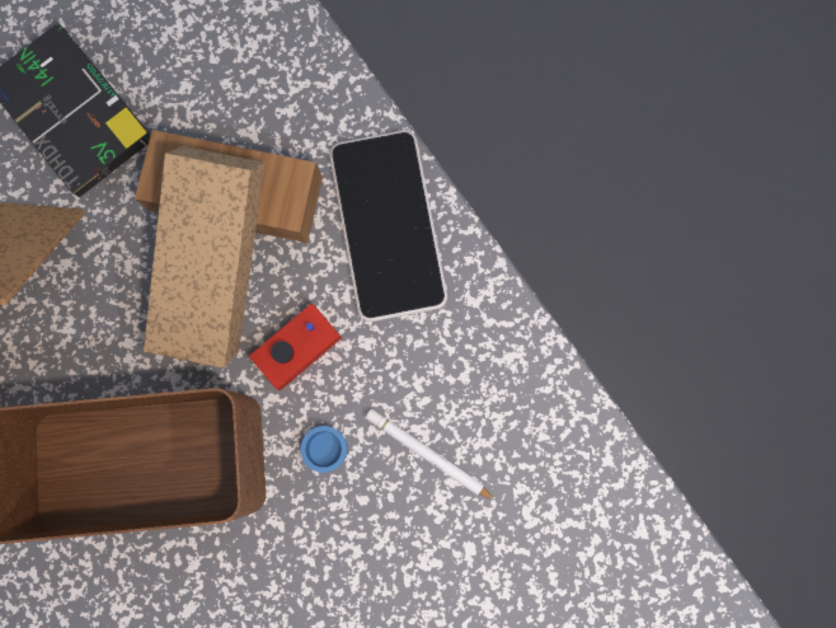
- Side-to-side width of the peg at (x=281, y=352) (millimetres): 16 millimeters
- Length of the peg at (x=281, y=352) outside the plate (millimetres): 6 millimeters
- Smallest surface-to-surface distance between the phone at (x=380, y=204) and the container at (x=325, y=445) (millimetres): 85 millimeters
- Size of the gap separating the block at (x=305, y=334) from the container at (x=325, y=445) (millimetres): 40 millimeters
